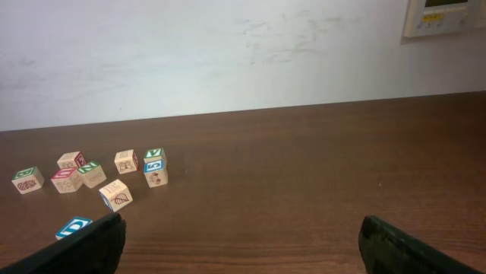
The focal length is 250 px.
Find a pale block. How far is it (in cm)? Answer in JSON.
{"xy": [115, 192], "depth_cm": 34.9}
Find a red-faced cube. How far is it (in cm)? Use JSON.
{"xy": [66, 179], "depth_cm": 39.5}
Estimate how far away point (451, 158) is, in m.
0.381
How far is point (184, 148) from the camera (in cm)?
49.6
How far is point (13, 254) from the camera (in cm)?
31.0
